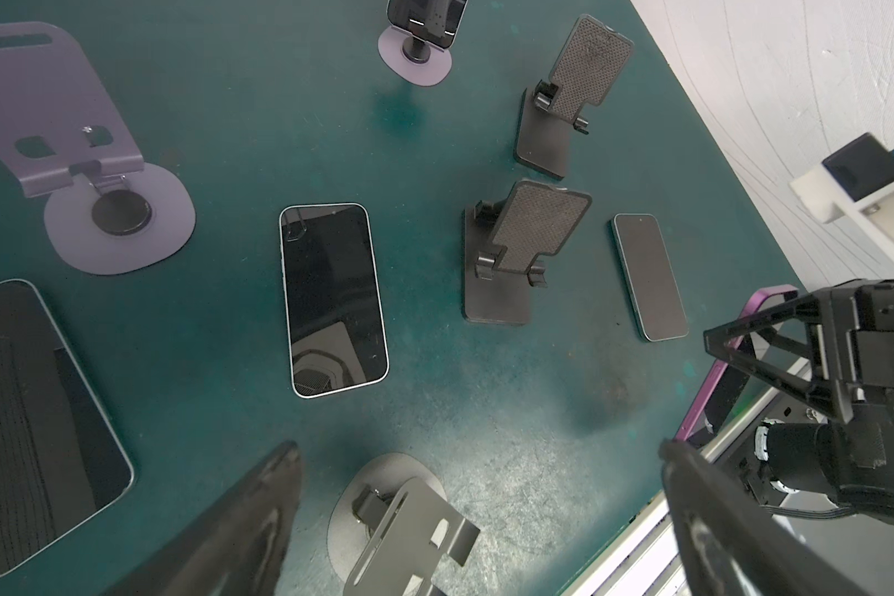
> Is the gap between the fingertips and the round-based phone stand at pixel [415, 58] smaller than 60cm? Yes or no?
Yes.
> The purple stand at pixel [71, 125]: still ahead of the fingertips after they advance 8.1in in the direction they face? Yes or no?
No.
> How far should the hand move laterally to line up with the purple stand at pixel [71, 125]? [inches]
Left: 9.2in.
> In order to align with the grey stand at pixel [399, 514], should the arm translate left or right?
Left.
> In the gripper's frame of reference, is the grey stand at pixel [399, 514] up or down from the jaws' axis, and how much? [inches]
Down: 4.5in.
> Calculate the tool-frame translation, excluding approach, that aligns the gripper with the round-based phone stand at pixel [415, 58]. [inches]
Left: 2.7in, up: 3.2in.
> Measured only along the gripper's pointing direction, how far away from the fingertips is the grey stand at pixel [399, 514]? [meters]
0.056m.
